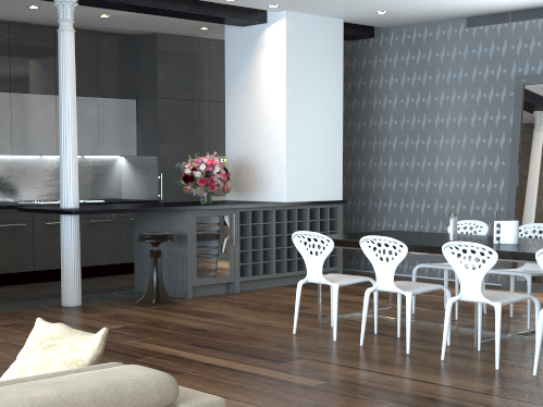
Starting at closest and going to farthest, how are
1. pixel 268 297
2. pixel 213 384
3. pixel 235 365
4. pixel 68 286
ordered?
pixel 213 384, pixel 235 365, pixel 68 286, pixel 268 297

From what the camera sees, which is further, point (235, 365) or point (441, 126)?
point (441, 126)

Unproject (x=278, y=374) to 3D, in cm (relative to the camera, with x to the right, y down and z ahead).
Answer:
(4, 110, 613)

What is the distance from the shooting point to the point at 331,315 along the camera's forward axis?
795cm

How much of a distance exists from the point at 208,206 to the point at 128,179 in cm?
311

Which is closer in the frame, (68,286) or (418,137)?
(68,286)

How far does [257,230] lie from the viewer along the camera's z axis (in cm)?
1043

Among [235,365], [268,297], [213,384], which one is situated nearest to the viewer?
[213,384]

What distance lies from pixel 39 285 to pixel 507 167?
17.6 feet

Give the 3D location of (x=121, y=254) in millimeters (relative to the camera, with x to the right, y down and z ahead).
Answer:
(-1841, 621, 11786)

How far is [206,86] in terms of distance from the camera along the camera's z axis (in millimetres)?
12669

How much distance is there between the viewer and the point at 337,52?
36.3 feet

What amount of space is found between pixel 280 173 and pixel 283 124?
533mm

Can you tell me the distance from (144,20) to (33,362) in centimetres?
822

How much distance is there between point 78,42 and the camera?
1179cm

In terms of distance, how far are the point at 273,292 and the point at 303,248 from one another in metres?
2.73

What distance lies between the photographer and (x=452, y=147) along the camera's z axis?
1116 centimetres

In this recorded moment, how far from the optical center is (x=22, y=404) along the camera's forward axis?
2.59m

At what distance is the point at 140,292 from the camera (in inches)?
402

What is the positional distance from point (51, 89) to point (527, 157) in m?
5.54

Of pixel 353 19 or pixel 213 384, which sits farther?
pixel 353 19

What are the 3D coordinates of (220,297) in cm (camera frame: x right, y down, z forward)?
(-52, 96, 978)

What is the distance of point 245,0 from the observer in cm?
984
